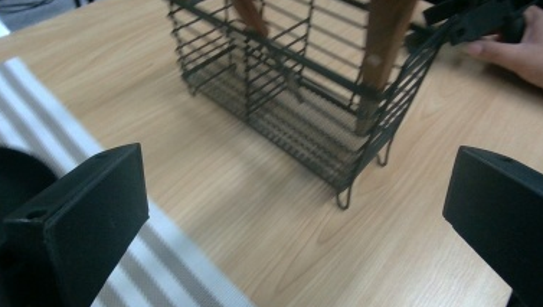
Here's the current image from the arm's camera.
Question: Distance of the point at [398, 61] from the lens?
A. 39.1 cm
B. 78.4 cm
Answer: A. 39.1 cm

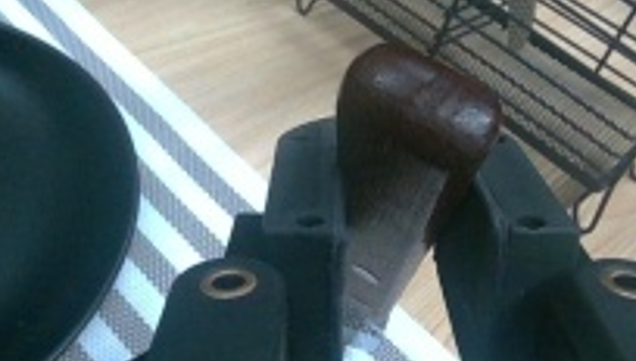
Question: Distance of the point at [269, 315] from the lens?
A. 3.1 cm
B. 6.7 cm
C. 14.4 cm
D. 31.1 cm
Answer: B. 6.7 cm

